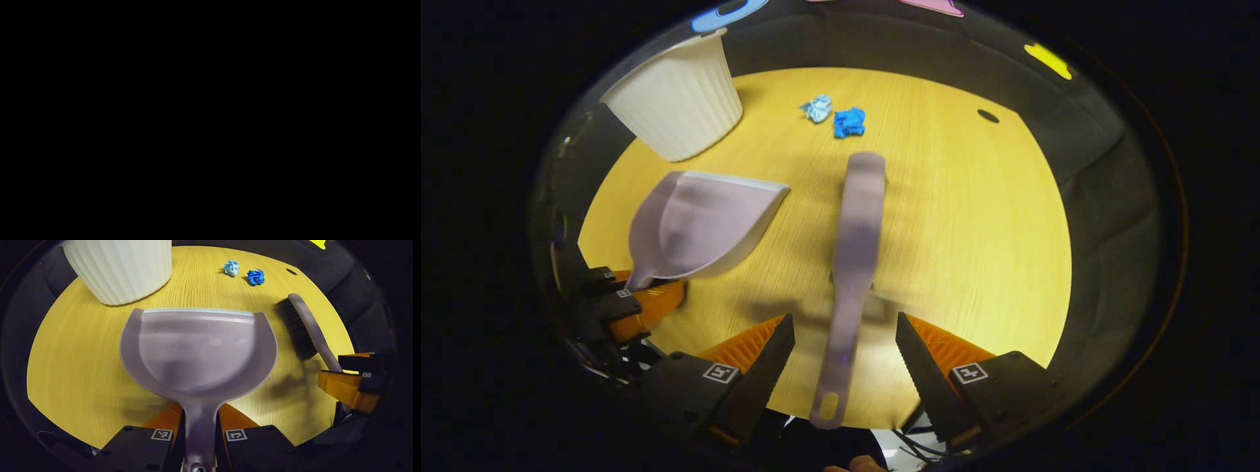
Distance, the grey dustpan at (199, 348) to the broom at (306, 323)? No need to be exact. ~19 cm
Find the distance between pixel (110, 404) and pixel (247, 291). No need to be exact. It comes to 34 cm.
Distance of the broom at (306, 323) from the lens? No need to be exact. About 17 cm.
